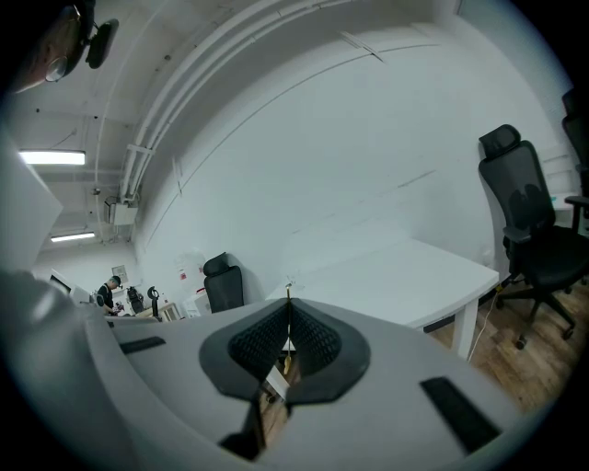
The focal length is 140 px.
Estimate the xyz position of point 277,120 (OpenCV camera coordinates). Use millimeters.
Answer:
(-126, -901, 939)

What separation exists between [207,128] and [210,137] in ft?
0.604

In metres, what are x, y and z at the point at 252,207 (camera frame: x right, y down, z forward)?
(-0.328, -0.199, 1.089)

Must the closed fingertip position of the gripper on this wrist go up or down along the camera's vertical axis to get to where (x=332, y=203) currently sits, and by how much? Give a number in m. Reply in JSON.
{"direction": "up", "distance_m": 0.234}

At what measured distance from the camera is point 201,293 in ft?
4.047

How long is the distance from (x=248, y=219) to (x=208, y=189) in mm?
631

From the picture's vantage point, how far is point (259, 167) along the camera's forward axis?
3.396 feet

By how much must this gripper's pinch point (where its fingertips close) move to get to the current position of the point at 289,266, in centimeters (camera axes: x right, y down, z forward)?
(-2.1, 20.2, 90.7)

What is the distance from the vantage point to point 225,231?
1235 millimetres

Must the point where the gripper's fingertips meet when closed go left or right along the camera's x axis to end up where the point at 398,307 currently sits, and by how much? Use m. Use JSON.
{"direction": "right", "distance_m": 0.283}

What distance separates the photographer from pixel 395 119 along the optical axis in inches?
25.13

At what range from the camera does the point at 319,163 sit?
2.830 feet

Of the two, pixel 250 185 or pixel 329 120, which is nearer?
pixel 329 120

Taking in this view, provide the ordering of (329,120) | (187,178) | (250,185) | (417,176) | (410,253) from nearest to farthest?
1. (410,253)
2. (417,176)
3. (329,120)
4. (250,185)
5. (187,178)

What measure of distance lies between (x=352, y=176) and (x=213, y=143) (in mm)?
1411

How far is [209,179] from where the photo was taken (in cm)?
127.1

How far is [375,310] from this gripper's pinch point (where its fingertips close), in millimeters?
364

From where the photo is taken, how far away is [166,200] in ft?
5.659

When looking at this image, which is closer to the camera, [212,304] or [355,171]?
[355,171]

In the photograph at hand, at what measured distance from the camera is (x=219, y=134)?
1.180 metres

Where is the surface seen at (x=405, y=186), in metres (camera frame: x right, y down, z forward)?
(0.675, -0.276, 0.682)

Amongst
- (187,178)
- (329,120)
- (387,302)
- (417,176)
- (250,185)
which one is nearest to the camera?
(387,302)

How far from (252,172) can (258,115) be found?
1.796ft

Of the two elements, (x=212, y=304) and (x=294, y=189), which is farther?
(x=212, y=304)

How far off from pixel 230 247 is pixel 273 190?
670 mm

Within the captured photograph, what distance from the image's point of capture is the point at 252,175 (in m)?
1.065

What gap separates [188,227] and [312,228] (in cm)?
154.7
